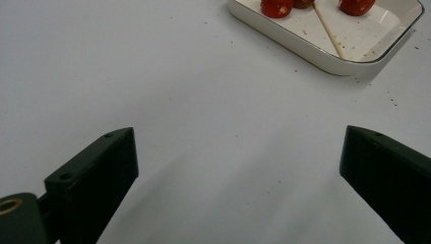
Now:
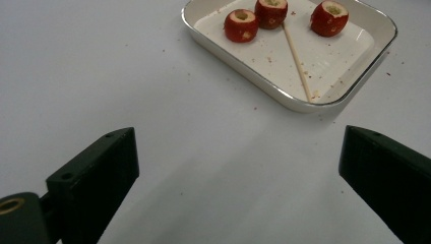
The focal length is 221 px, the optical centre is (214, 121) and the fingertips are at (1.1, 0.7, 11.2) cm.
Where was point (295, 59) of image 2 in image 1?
[328, 33]
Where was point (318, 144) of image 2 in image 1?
[357, 101]
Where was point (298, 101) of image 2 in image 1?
[337, 59]
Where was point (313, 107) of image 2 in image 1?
[351, 65]
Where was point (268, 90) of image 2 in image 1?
[308, 54]
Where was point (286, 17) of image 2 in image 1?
out of view
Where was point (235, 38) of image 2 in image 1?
[271, 13]
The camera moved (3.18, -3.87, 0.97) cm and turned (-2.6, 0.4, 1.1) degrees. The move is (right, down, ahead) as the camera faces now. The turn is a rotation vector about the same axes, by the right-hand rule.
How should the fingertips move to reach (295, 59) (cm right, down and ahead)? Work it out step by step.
Match in image 1: (328, 33)
Lens distortion: small
Corrected for the turn = (328, 33) rotated by (2.6, -0.4, -1.1) degrees = (326, 19)
Disparity in y = 19 - 59 = -40 px
Pixels from centre = 19 - 121 = -102 px
Depth = (focal length · move down - pixels from centre · move ahead) / disparity = (221 · (-3.87) - (-102) · 0.97) / (-40) = (-855.27 - (-98.94)) / (-40) = -756.33 / (-40) = 18.9 cm
Right of the camera = (x - centre x) · depth / focal length = (295 - 214) · 18.9 / 221 = 6.9 cm
Down from the camera = (y - centre y) · depth / focal length = (59 - 121) · 18.9 / 221 = -5.3 cm
Offset = (right, down, depth) - fingertips = (6.9, -5.3, 18.9) - (1.1, 0.7, 11.2) = (5.8, -6.0, 7.7) cm
Between the fingers? no
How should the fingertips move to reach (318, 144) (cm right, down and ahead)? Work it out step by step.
Match in image 1: (357, 101)
Lens distortion: small
Corrected for the turn = (357, 101) rotated by (2.6, -0.4, -1.1) degrees = (355, 88)
Disparity in y = 88 - 144 = -56 px
Pixels from centre = 88 - 121 = -33 px
Depth = (focal length · move down - pixels from centre · move ahead) / disparity = (221 · (-3.87) - (-33) · 0.97) / (-56) = (-855.27 - (-32.01)) / (-56) = -823.26 / (-56) = 14.7 cm
Right of the camera = (x - centre x) · depth / focal length = (318 - 214) · 14.7 / 221 = 6.9 cm
Down from the camera = (y - centre y) · depth / focal length = (144 - 121) · 14.7 / 221 = 1.5 cm
Offset = (right, down, depth) - fingertips = (6.9, 1.5, 14.7) - (1.1, 0.7, 11.2) = (5.8, 0.8, 3.5) cm
Between the fingers? no
